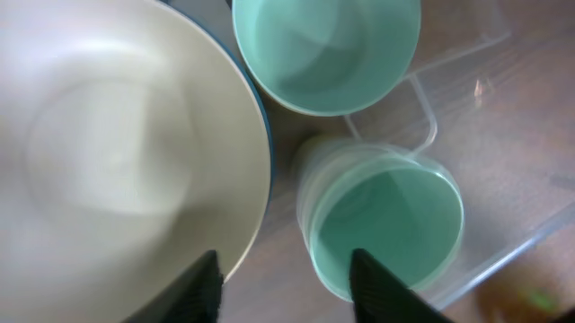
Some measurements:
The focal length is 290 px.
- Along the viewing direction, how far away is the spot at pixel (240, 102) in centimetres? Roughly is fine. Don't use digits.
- Eighteen centimetres.
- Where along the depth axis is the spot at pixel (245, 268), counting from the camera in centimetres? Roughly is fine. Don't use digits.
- Twenty-seven centimetres.
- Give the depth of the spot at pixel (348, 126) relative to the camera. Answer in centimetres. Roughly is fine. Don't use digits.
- Twenty-six centimetres.
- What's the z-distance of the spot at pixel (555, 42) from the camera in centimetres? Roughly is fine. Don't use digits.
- Twenty-nine centimetres.
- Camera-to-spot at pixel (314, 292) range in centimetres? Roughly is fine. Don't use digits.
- Twenty-eight centimetres.
